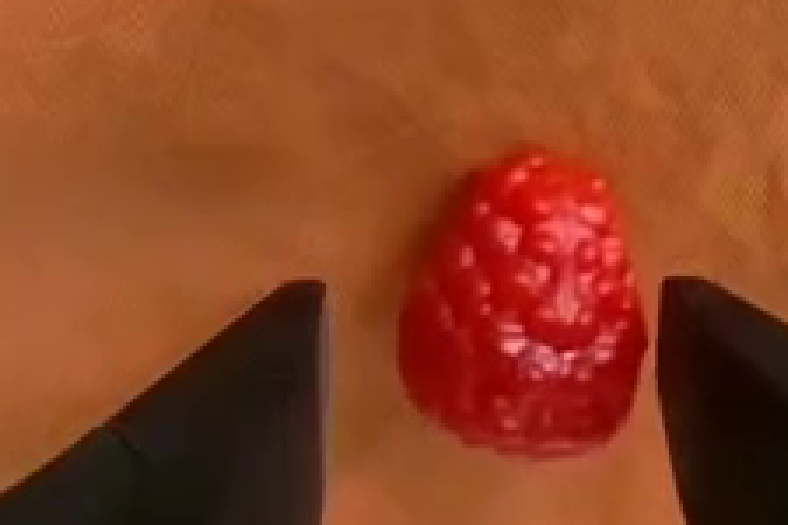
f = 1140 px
Input: Camera-to-red raspberry at [527, 306] range, in centimetres?
Output: It's roughly 9.8 cm from the lens.
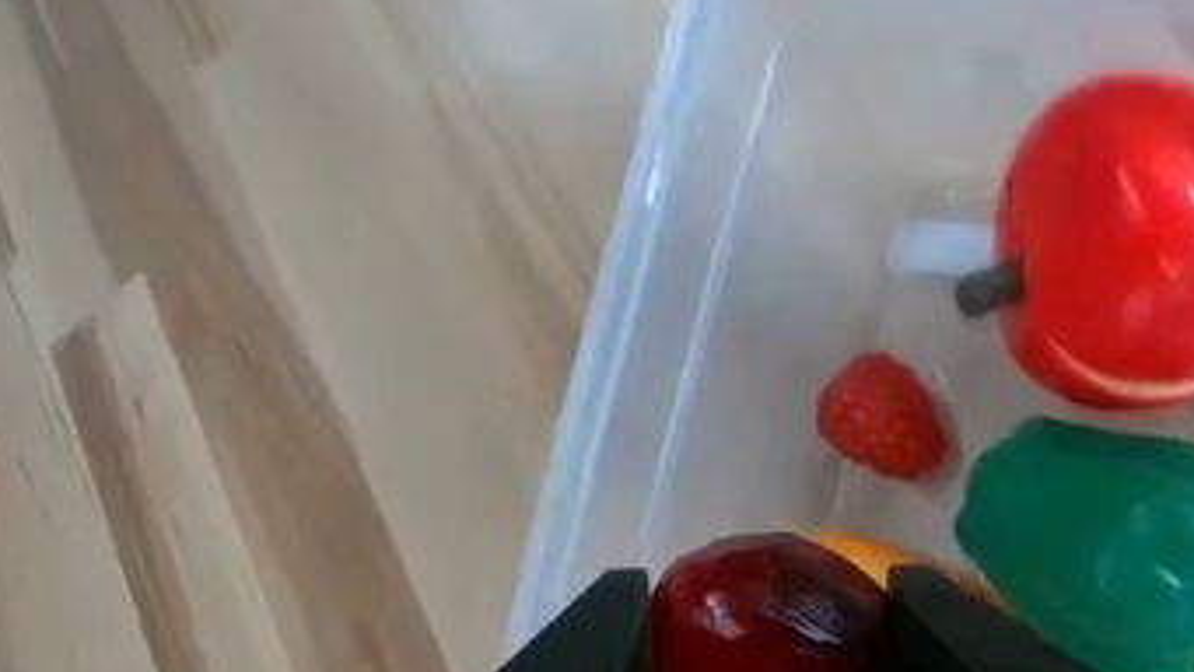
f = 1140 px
Input: Camera-to-green pepper at [1115, 551] range, in centimetres?
Output: It's roughly 18.8 cm from the lens.
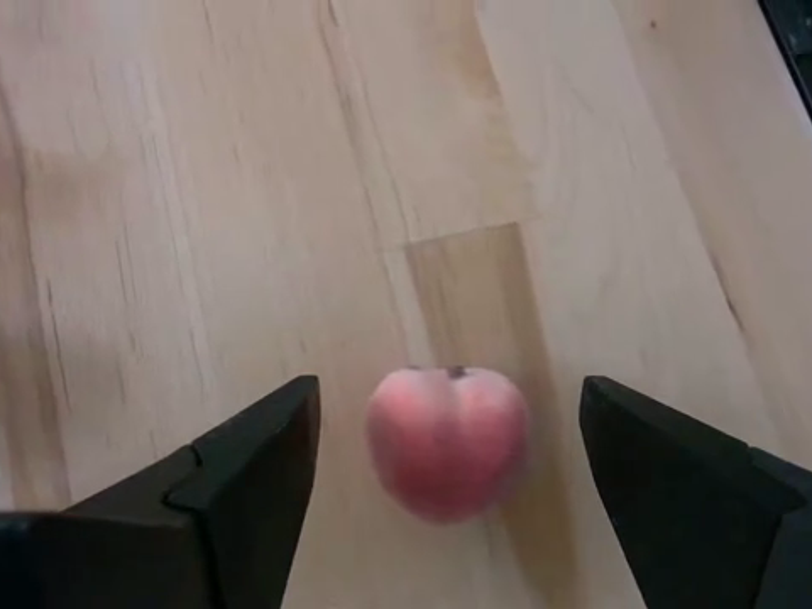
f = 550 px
Input: Camera-to-pink peach at [447, 435] range, in centimetres?
Output: It's roughly 10.6 cm from the lens.
